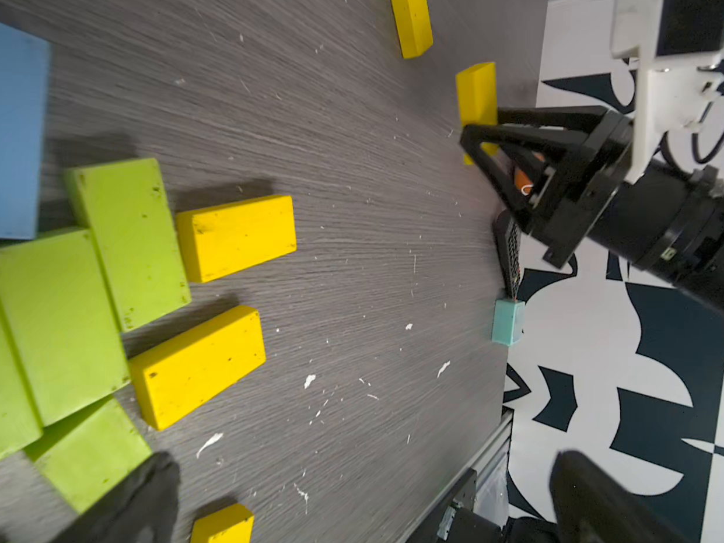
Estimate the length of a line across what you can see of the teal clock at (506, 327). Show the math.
Physical size ≈ 6.6 cm
Edges: (504, 345), (510, 299)
Apparent size = √((510 − 504)² + (345 − 299)²) = 46 px
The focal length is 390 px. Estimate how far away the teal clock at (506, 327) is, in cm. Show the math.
Distance = focal length × physical size ÷ apparent size = 390 × 6.6 ÷ 46 = 56.0 cm
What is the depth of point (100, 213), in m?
0.143
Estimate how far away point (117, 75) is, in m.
0.155
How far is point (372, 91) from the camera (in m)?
0.293
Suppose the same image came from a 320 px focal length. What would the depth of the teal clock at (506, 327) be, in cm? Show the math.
Distance = focal length × physical size ÷ apparent size = 320 × 6.6 ÷ 46 = 45.9 cm
